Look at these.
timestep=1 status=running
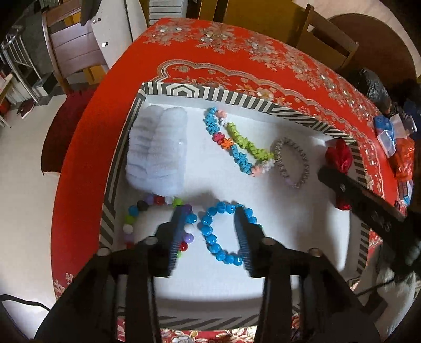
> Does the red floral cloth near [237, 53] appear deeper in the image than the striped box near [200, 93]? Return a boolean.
true
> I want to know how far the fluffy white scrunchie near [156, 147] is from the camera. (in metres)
0.122
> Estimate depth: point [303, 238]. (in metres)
0.158
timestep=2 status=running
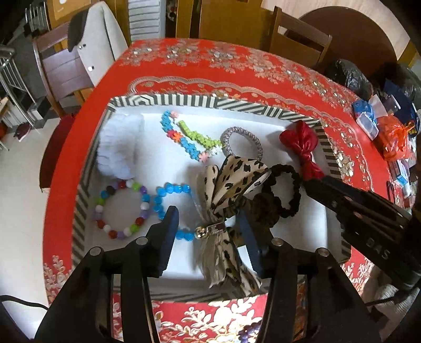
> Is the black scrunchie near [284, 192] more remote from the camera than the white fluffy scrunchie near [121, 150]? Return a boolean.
true
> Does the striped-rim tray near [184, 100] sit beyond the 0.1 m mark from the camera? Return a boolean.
true
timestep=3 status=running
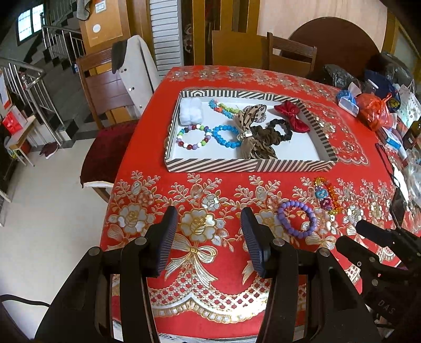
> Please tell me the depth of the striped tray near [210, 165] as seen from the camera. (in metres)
0.255
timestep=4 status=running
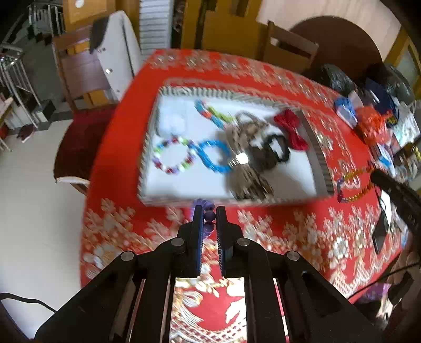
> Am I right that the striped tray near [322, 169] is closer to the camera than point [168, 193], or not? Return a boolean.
false
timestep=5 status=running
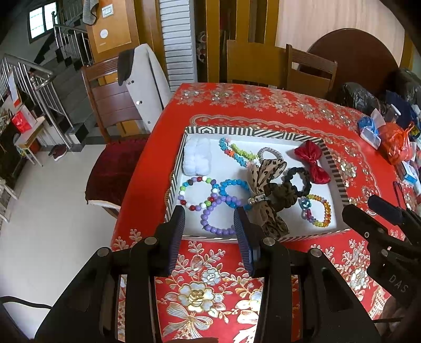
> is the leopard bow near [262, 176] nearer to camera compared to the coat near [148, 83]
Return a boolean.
true
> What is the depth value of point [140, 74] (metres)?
0.643
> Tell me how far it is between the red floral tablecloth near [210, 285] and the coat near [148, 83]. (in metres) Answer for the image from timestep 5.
0.833
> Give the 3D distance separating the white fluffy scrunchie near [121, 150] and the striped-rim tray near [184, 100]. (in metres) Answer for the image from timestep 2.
0.105
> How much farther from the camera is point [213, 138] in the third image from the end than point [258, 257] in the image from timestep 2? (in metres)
0.246
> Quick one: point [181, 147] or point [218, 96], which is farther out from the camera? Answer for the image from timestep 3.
point [218, 96]
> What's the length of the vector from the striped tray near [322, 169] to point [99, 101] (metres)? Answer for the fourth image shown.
1.416
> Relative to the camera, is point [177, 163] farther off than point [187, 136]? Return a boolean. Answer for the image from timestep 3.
false
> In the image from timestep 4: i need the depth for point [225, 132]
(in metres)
0.294
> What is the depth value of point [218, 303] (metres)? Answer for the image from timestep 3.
0.159
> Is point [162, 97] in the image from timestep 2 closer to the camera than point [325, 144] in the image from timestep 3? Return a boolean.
true
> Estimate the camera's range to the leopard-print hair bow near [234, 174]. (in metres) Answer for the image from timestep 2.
0.136
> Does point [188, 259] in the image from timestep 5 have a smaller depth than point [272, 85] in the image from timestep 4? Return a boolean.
true
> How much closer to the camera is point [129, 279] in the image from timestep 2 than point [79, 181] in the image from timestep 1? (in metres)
0.087
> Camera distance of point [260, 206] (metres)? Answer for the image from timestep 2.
0.166
